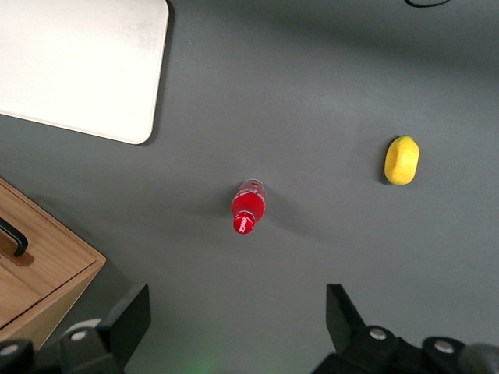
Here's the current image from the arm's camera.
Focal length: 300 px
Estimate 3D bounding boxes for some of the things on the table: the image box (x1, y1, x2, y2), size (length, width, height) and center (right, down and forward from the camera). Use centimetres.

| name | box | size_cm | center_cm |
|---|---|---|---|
| red bottle | [232, 179, 265, 235] | [4.5, 4.2, 18.8] | [0.2, 2.0, 48.6] |
| yellow mango | [384, 135, 419, 185] | [8.1, 4.6, 5.0] | [26.2, -4.8, 52.1] |

